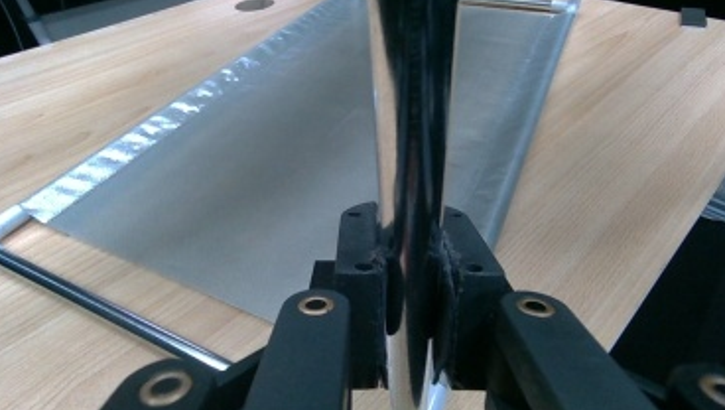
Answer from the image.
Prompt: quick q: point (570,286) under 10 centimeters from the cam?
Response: No.

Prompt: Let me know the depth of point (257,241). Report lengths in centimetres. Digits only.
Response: 23.5

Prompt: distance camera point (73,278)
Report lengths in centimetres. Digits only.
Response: 22.2

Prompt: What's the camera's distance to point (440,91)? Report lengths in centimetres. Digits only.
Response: 6.7

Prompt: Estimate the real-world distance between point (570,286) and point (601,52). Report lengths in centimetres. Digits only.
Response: 28.1

